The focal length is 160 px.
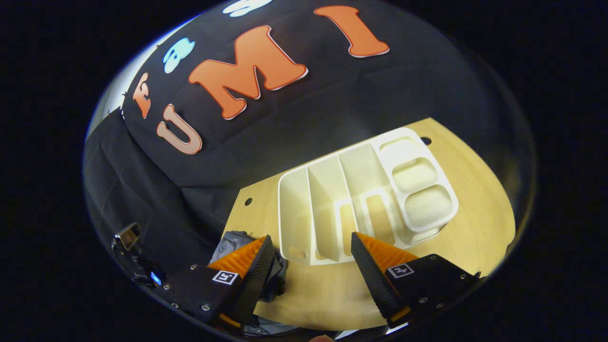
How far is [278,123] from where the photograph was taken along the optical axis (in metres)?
0.55

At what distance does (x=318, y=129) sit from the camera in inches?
22.64

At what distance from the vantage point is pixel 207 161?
69.6 centimetres

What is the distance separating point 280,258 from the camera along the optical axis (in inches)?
15.52

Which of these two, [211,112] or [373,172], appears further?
[211,112]

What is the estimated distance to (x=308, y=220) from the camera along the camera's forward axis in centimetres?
43.9

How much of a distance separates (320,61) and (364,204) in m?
0.51

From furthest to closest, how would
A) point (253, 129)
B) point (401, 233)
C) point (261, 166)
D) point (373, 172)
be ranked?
point (261, 166) → point (253, 129) → point (373, 172) → point (401, 233)

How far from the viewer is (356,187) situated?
419 mm

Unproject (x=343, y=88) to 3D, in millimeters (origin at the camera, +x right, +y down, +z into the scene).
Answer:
(128, -328, 423)

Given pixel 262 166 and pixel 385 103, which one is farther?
pixel 262 166

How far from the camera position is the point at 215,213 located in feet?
3.28

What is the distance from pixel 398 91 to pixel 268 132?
21.42 inches

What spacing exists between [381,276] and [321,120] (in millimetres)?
563

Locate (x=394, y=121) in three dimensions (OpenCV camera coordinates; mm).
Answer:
(373, -251, 519)

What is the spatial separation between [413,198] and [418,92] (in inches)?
19.86

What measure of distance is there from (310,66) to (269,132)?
1.099 ft

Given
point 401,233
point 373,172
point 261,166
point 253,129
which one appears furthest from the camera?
point 261,166

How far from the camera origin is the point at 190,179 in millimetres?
806

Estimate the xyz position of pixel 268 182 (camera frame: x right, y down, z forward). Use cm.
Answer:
(-19.4, 4.8, 78.1)

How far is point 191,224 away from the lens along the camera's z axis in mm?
845

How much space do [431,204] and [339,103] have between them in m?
0.46
